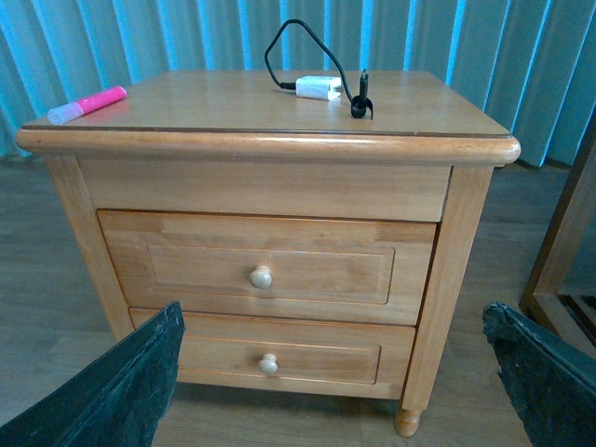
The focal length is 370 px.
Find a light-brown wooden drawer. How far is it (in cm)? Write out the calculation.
Position in the image: (318, 190)
Edge pixels: (86, 183), (444, 194)
Span in the image = √((444 − 86)² + (194 − 183)²) = 358 px
Physical span ≈ 37.4 cm
Distance from the camera = focal length × physical span ÷ span in the image = 370 × 37.4 ÷ 358 = 38.7 cm
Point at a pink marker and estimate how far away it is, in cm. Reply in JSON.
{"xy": [71, 111], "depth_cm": 38.3}
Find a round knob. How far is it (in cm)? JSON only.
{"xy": [262, 278], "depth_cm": 41.8}
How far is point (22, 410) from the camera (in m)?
0.66
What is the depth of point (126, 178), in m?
0.39
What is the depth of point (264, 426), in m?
0.62
